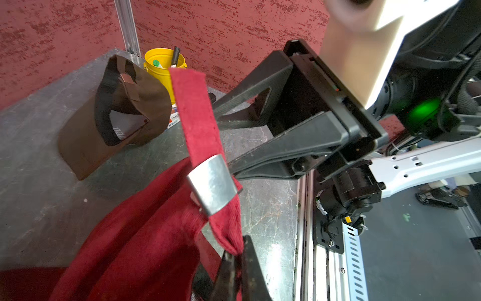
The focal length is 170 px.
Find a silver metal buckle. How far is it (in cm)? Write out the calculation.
Location: (214, 188)
Edge pixels: (201, 162), (225, 205)
Apparent size = √((225 - 201)² + (205 - 162)²) = 49 px
Real size ≈ 2.2 cm
Depth = focal length × real size / apparent size = 170 × 2.2 / 49 = 7.6 cm
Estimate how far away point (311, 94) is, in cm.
12.1
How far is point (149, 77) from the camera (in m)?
0.409
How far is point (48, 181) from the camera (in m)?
0.322
